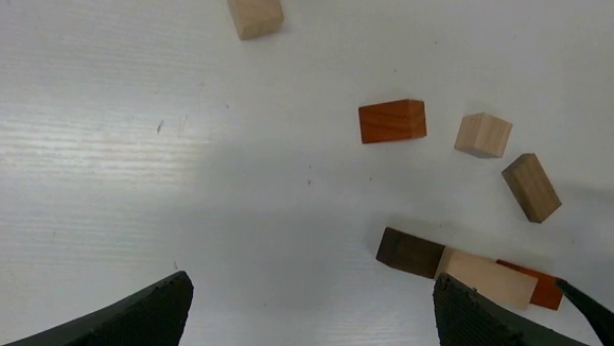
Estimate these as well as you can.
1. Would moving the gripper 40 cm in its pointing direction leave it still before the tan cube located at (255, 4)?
no
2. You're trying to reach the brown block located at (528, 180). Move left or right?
right
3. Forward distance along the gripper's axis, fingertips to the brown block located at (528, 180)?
around 19.0 cm
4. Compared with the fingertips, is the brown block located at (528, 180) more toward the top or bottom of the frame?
top
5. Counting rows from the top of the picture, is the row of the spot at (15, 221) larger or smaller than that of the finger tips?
smaller
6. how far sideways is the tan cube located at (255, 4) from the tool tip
left 4.3 cm
